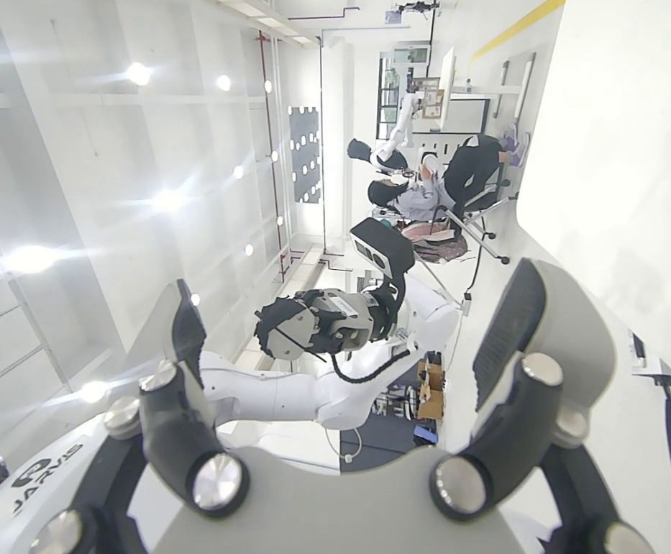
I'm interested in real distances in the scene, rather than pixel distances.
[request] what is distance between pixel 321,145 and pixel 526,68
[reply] About 4.52 meters.
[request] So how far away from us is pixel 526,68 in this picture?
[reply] About 2.33 meters.
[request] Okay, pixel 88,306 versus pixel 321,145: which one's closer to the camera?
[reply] Pixel 88,306.
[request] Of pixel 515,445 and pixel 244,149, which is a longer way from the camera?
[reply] Pixel 244,149.
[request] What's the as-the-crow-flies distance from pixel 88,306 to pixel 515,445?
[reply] About 4.87 meters.
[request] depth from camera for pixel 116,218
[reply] About 3.85 meters.
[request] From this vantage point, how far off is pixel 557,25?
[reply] About 1.91 meters.
